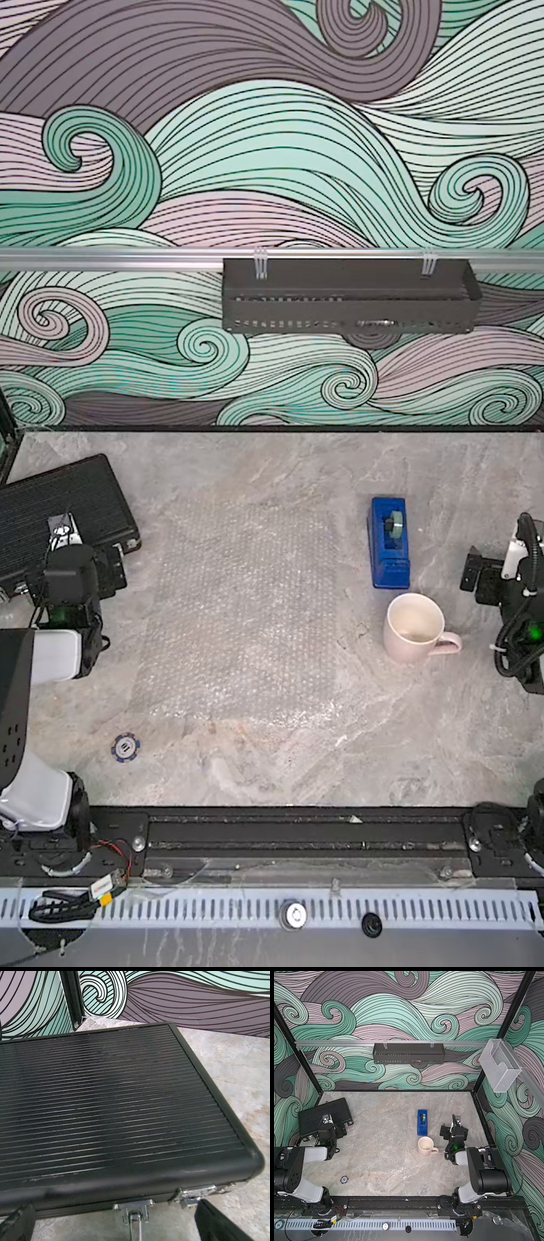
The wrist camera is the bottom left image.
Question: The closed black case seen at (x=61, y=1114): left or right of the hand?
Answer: Left!

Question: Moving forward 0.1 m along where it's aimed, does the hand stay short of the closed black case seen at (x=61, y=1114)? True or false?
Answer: False

